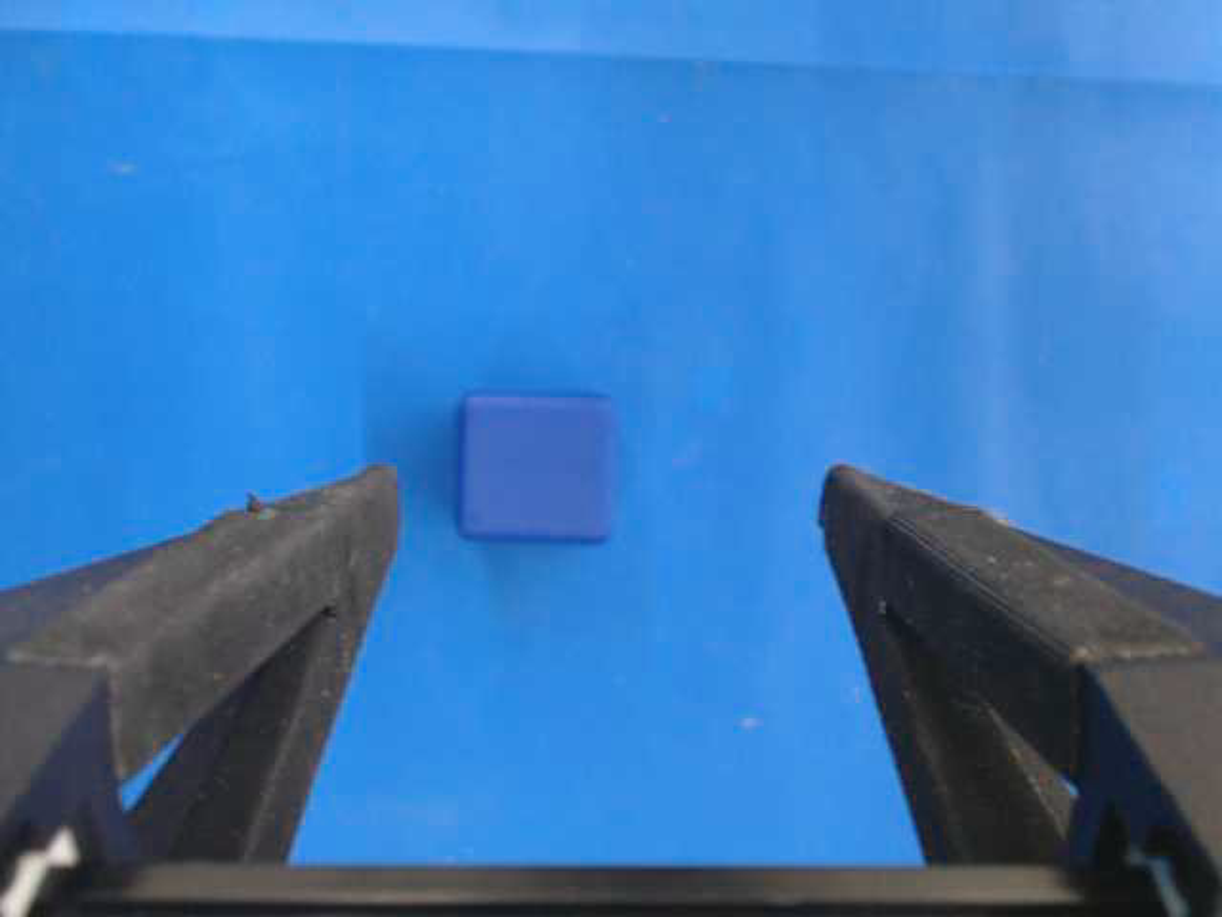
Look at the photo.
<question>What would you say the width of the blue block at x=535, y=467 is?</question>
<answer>The real width of the blue block at x=535, y=467 is roughly 1.5 inches.</answer>
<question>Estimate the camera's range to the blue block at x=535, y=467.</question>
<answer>The z-distance from the camera to the blue block at x=535, y=467 is 11.7 inches.</answer>
